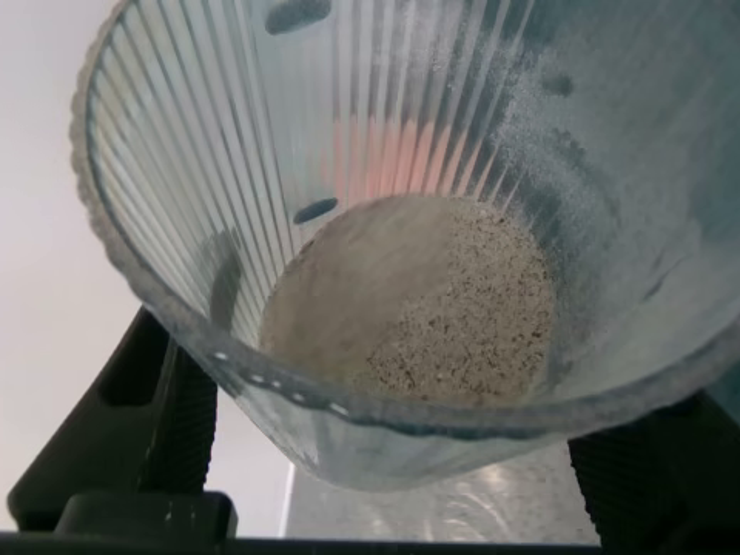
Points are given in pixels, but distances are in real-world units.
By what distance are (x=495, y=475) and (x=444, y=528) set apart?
0.262 feet

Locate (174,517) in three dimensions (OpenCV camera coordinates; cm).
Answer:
(-2.4, 3.0, 6.0)

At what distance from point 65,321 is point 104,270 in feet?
0.160

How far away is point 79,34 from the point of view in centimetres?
25.9

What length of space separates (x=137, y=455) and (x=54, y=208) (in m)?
0.293

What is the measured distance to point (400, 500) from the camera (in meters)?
0.402

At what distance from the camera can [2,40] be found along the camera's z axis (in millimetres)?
247

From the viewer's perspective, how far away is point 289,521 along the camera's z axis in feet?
1.936

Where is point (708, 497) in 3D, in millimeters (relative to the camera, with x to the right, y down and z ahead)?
(47, 31, 72)

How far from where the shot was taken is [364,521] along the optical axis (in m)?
0.452

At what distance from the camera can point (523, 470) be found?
0.981 ft

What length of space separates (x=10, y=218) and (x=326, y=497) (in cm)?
38.3

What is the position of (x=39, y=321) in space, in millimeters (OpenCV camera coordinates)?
(-232, 31, 333)

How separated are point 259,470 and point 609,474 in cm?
50.2

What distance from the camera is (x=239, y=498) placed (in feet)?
1.759

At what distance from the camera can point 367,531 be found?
0.450 m

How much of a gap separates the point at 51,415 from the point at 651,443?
1.398 ft

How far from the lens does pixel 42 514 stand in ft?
0.203
